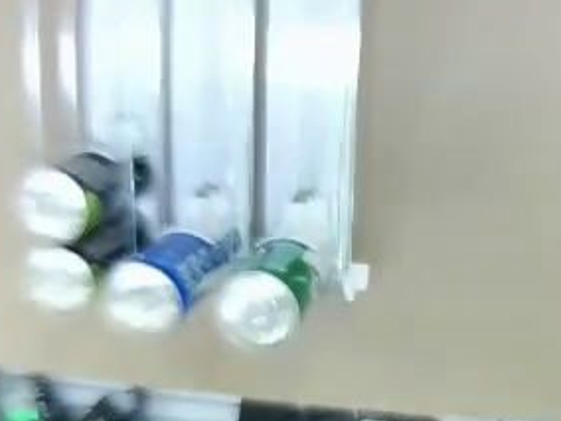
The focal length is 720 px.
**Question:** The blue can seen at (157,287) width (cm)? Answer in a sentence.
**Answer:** A gripper closing on the blue can seen at (157,287) needs an opening of about 4.7 centimeters.

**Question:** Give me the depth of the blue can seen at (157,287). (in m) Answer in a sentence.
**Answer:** The camera is separated from the blue can seen at (157,287) by 0.426 meters.

